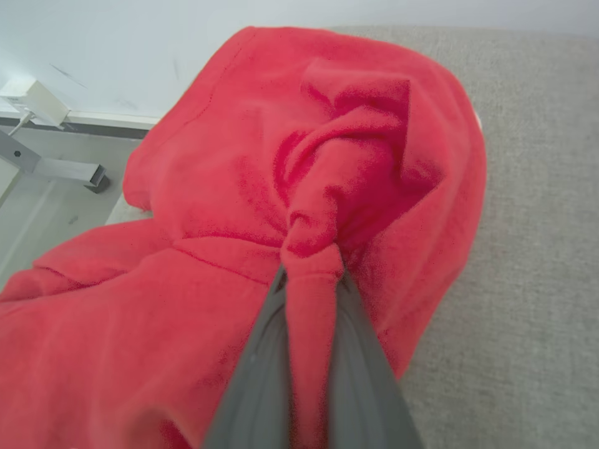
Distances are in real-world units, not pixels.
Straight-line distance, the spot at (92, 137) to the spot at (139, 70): 29 cm.
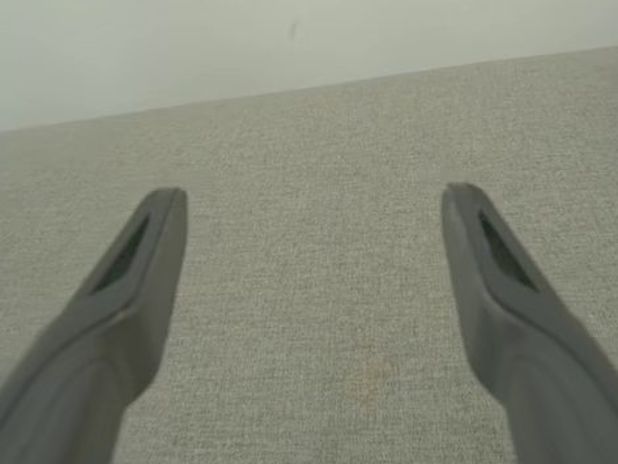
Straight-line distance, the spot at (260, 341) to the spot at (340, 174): 12 cm.
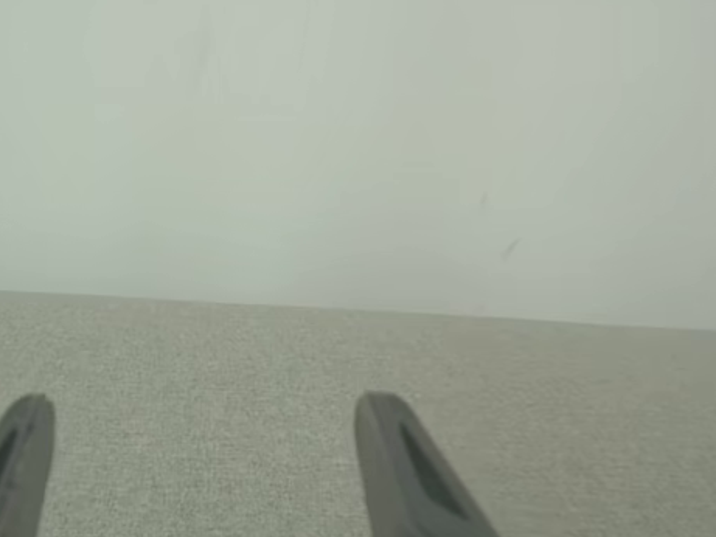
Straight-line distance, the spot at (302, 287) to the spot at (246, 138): 13 cm.
